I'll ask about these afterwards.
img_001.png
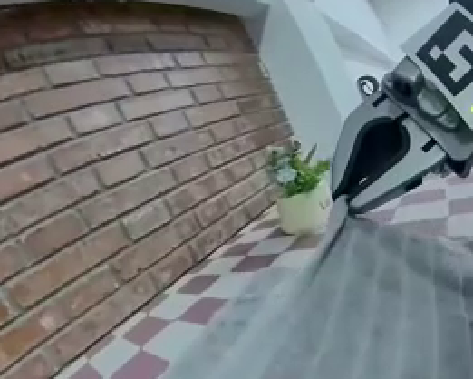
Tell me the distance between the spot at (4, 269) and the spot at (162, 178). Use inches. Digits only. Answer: 14.7
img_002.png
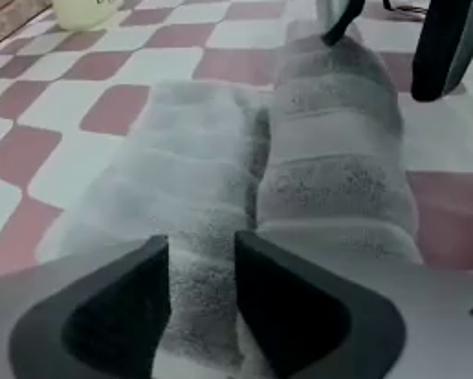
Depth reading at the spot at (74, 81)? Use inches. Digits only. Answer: 10.8
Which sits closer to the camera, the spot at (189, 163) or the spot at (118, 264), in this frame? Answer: spot at (118, 264)
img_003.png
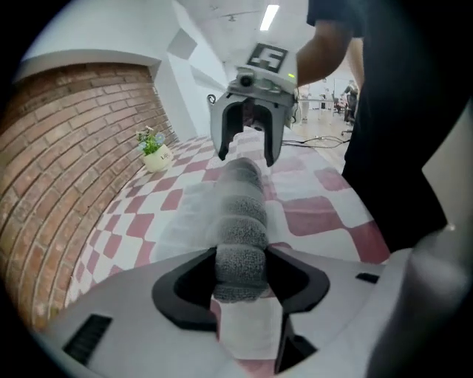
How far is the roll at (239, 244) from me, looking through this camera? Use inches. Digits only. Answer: 3.9
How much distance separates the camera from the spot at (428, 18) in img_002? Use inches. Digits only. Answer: 5.0
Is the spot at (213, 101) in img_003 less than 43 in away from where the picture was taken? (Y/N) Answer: N.
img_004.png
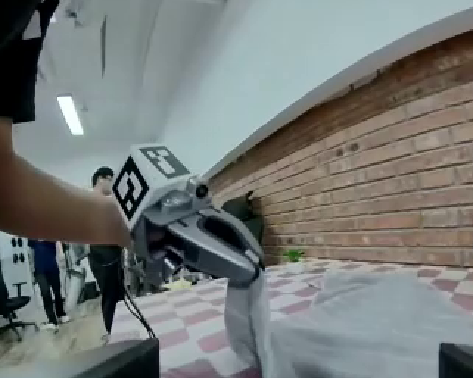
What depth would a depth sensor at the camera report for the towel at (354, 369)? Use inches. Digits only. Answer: 6.5
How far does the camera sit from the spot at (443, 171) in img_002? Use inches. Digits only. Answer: 6.8
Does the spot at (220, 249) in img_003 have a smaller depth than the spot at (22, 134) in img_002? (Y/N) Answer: Y.
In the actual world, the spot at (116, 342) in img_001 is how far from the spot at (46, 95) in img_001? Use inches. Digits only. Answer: 19.2
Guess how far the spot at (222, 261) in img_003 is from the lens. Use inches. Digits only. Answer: 3.5
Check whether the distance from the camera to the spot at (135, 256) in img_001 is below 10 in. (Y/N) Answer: N.
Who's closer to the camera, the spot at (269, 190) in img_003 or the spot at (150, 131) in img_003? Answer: spot at (269, 190) in img_003
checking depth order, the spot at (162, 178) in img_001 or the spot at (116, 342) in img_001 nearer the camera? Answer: spot at (116, 342) in img_001
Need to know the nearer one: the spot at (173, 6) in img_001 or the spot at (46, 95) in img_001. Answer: spot at (46, 95) in img_001
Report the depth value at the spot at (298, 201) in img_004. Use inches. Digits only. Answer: 42.2
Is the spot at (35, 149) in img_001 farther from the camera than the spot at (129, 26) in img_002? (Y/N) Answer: Y.
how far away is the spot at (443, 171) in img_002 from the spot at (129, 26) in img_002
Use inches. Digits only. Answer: 16.4
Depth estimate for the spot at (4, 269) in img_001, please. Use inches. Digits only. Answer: 12.8
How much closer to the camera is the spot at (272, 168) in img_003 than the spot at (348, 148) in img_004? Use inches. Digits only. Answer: 21.7
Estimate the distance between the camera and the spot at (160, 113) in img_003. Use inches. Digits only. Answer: 26.1
